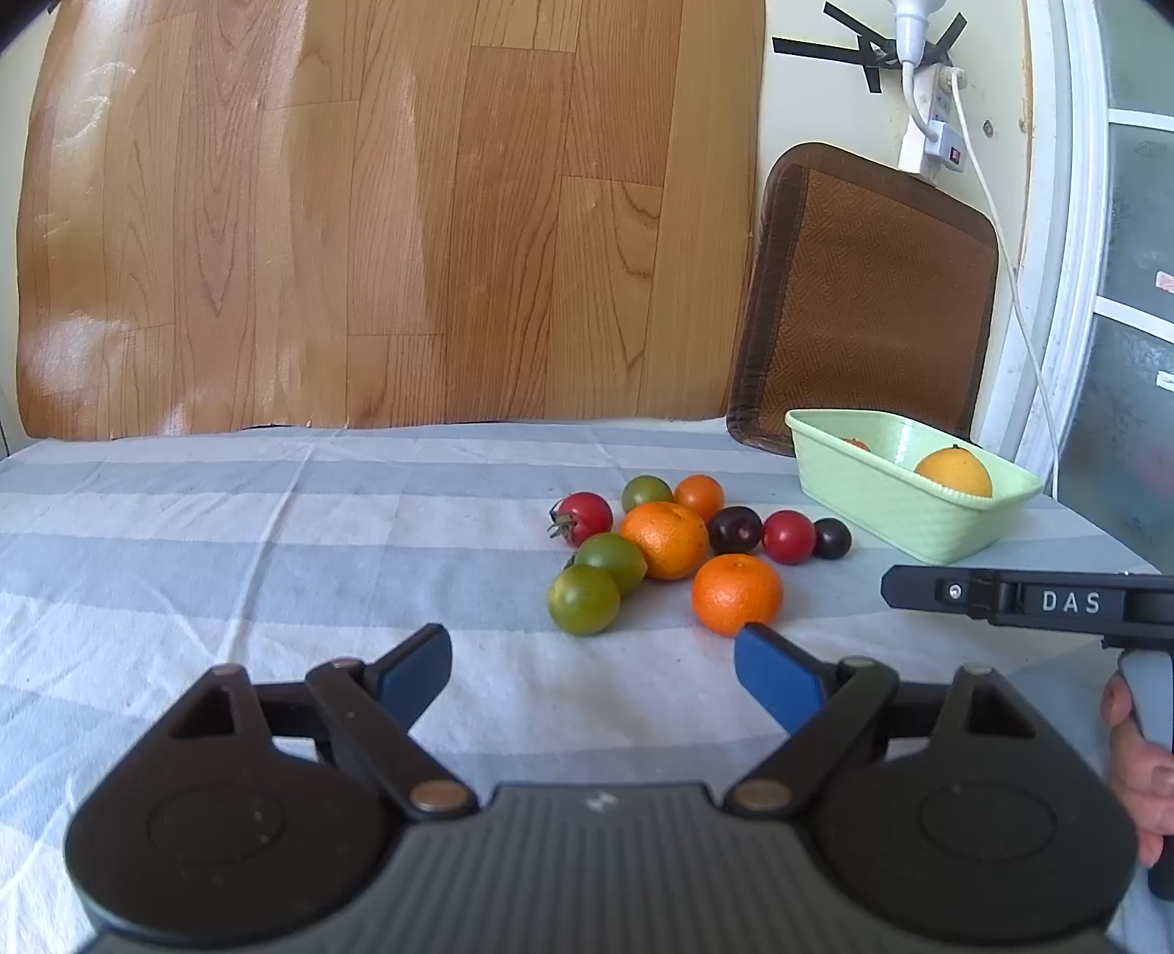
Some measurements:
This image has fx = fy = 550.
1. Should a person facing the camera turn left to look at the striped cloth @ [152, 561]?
No
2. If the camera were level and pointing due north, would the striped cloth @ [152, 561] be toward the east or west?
West
